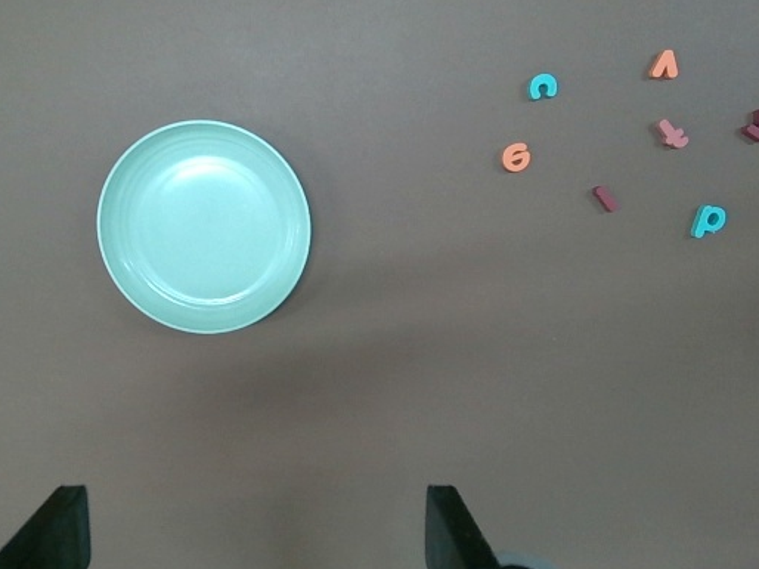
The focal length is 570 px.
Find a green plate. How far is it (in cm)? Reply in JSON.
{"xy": [204, 219], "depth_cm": 54.4}
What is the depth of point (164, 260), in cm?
55.1
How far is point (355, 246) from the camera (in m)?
0.555
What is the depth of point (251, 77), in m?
0.523
